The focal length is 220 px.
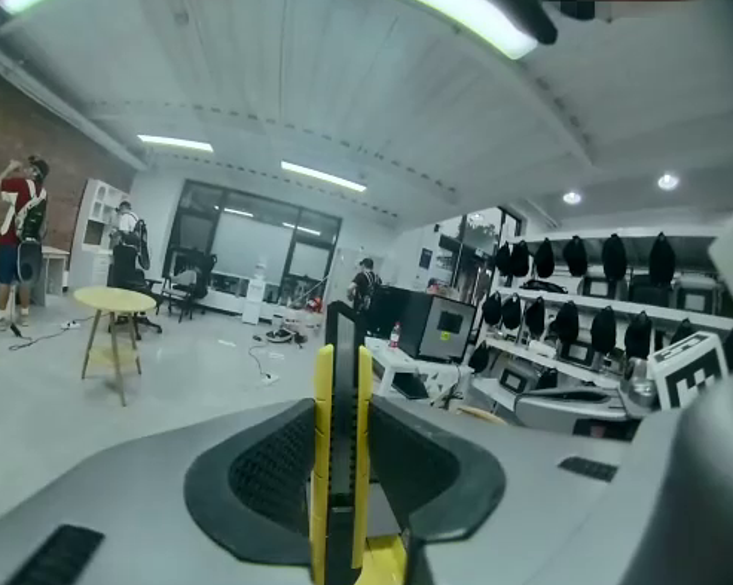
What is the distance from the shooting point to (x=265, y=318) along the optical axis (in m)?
4.170

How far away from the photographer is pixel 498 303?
5.548 feet

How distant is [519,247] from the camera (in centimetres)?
160.2

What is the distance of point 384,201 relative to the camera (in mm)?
4249

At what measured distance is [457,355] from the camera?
168.9 centimetres

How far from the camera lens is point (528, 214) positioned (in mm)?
6521

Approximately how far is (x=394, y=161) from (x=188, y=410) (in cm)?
351.1

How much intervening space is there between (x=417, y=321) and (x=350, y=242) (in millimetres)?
3467

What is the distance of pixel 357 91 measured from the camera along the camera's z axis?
5.482 ft

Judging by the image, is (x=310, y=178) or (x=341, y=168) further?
(x=310, y=178)

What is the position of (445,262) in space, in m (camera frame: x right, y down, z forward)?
(2.046, -0.785, 5.724)

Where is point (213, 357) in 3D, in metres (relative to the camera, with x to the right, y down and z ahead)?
(-1.707, 0.740, 2.127)

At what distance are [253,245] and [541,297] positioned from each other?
461.4 cm

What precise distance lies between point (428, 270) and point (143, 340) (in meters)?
5.605

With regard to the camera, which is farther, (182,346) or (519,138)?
(182,346)

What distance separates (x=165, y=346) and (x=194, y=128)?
308.1 cm

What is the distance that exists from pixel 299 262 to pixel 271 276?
0.673 metres

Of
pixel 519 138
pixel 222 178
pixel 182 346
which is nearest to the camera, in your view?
pixel 519 138

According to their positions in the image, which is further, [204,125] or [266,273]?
[266,273]

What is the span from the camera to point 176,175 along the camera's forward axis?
10.733 feet

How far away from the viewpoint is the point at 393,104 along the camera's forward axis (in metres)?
1.789

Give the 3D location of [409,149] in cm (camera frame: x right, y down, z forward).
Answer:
(55.4, -173.2, 246.2)

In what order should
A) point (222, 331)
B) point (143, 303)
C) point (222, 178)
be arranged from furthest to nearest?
point (222, 178) → point (222, 331) → point (143, 303)
